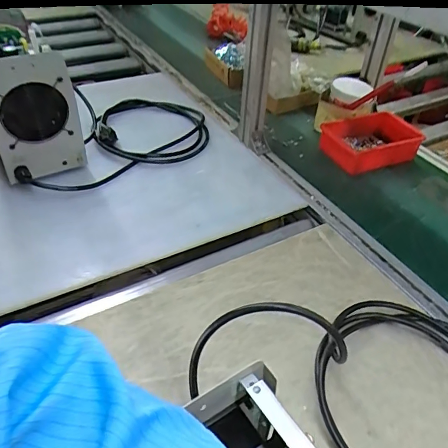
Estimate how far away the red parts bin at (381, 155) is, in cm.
93.8
